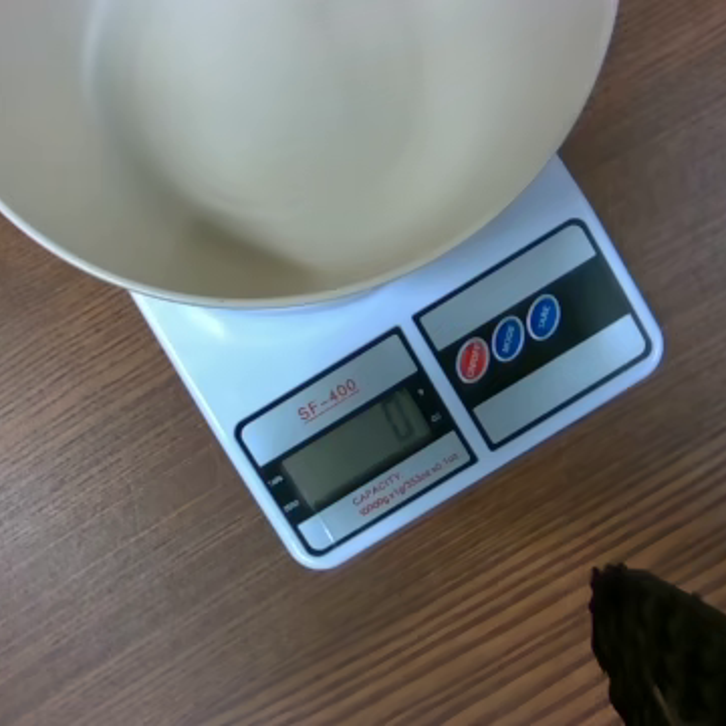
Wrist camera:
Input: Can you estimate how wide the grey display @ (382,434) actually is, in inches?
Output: 0.7 inches
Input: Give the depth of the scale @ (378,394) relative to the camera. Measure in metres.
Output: 0.228 metres
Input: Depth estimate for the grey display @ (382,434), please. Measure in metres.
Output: 0.229 metres
